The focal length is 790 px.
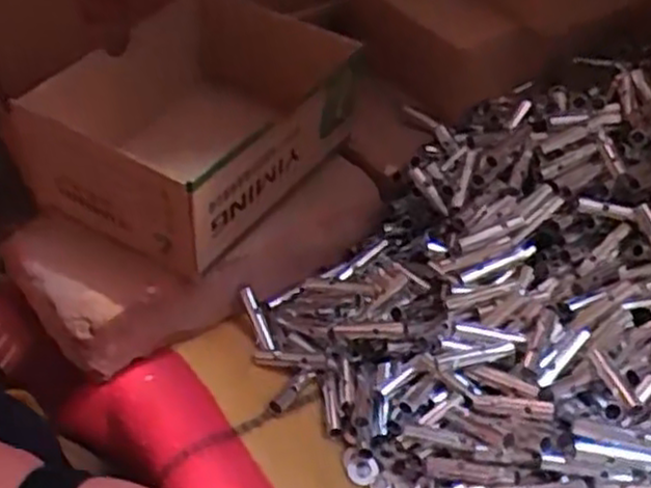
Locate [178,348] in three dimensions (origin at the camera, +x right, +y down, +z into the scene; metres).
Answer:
(-0.093, 0.066, 0.489)

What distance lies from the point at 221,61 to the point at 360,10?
0.140 m

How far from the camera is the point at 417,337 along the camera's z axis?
45.6cm

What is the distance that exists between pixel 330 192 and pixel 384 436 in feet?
0.585

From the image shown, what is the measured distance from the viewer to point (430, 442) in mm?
417

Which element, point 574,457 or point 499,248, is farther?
point 499,248

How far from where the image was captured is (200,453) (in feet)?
1.402

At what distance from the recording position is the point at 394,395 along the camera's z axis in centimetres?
44.2

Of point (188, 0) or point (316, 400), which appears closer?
point (316, 400)

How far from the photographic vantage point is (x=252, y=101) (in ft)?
1.846

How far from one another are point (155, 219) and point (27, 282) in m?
0.099

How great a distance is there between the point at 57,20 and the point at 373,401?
33.0 centimetres

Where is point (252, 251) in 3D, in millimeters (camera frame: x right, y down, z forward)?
(-46, 5, 491)

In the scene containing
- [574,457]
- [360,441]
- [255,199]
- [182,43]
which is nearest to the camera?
[574,457]

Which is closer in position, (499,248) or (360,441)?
(360,441)

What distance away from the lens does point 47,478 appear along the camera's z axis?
0.315 meters

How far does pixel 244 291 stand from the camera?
489mm

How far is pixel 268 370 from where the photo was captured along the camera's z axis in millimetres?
474

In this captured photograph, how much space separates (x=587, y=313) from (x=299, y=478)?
0.621 feet

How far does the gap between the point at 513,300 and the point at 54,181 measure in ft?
0.936

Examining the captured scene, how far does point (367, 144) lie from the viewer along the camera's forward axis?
1.879 ft

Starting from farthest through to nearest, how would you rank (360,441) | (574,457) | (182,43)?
1. (182,43)
2. (360,441)
3. (574,457)

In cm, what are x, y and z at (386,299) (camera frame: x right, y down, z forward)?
(3.9, 3.5, 49.9)
